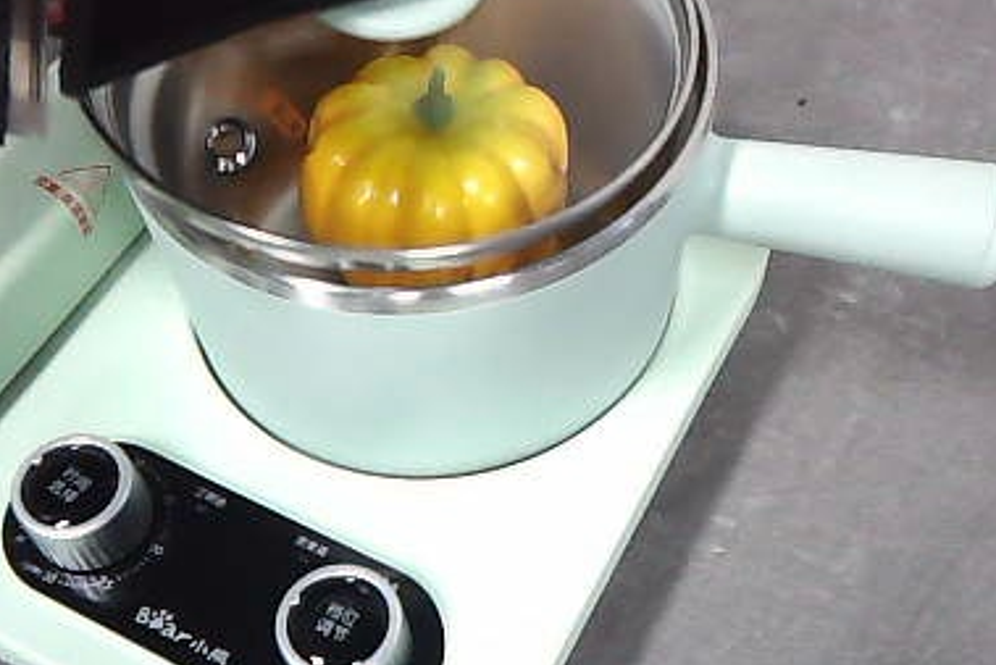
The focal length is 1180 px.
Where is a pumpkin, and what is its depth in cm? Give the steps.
Location: (432, 143)
Edges: (308, 147), (566, 147)
Size in the image = 566 - 308 = 258 px
Real size ≈ 7.4 cm
Distance = focal length · real size / size in the image = 1180 · 7.4 / 258 = 33.8 cm
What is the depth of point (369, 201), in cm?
33.2
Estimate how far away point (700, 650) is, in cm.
37.0
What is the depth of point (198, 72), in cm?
32.9
